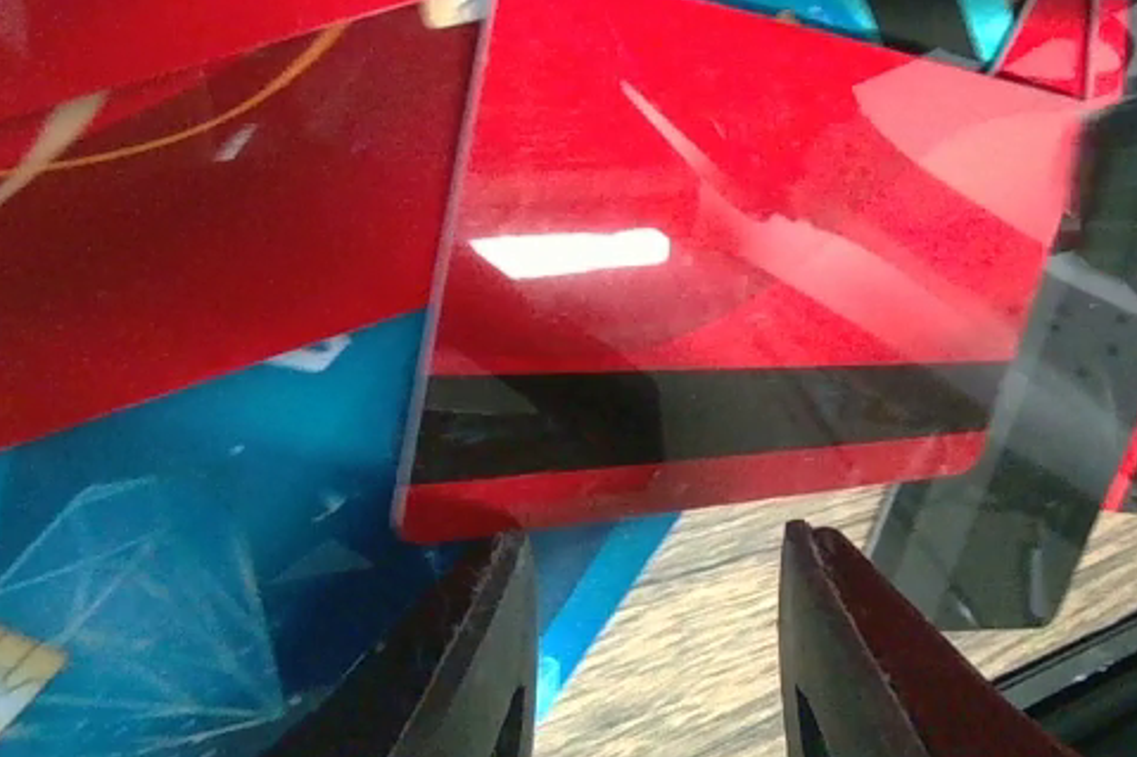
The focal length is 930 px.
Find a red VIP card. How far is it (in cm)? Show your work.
Location: (751, 238)
Opposite edges: (704, 503), (793, 27)
Apparent span = √((793 − 704)² + (503 − 27)²) = 484 px
True span ≈ 5.4 cm
Depth = focal length × true span ÷ apparent span = 930 × 5.4 ÷ 484 = 10.4 cm
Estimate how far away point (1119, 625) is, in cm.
18.0
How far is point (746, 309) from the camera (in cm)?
10.1
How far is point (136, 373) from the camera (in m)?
0.071
